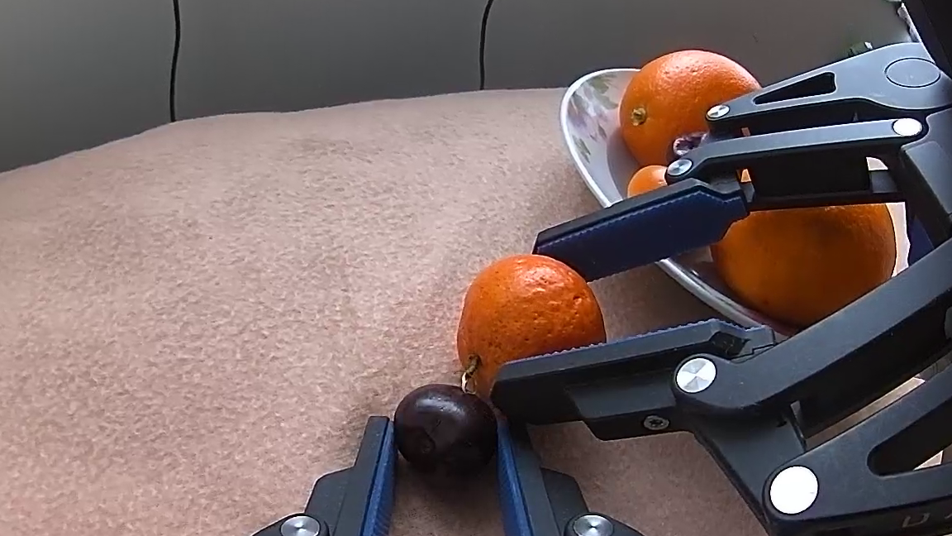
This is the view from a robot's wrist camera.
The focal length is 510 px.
From where the camera sits, is the small dark maroon round fruit at (445,428) farther or closer than the plate at (591,100)? closer
Which direction in the image, down or up, should the plate at (591,100) be moved toward the small dark maroon round fruit at (445,428)? down
Which horizontal direction in the frame leads the small dark maroon round fruit at (445,428) to the plate at (591,100)? right
From this view, does the small dark maroon round fruit at (445,428) appear narrower than 0.01m? Reply YES or NO. NO
